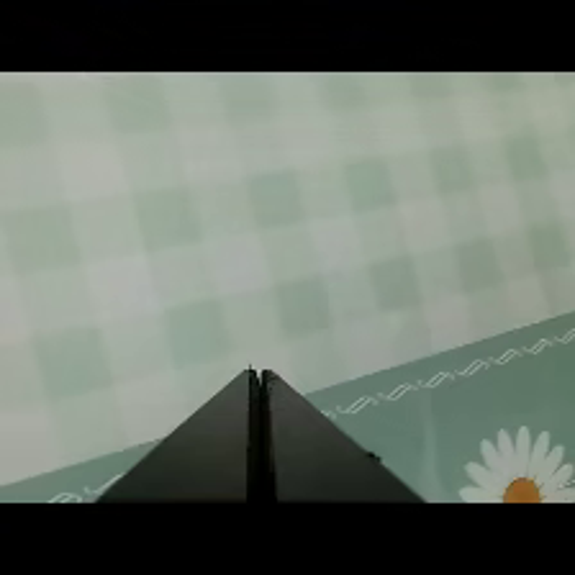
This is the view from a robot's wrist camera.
Of the spot at (458, 460) and the spot at (121, 432), the more distant from the viewpoint is the spot at (458, 460).
The camera sees the spot at (499, 201) at a depth of 0.513 metres.
Comparing how far the spot at (37, 255) and the spot at (483, 442) are from the camera, the nearer is the spot at (37, 255).
The distance separating the spot at (332, 147) and the spot at (458, 460) is roughly 0.255 metres.
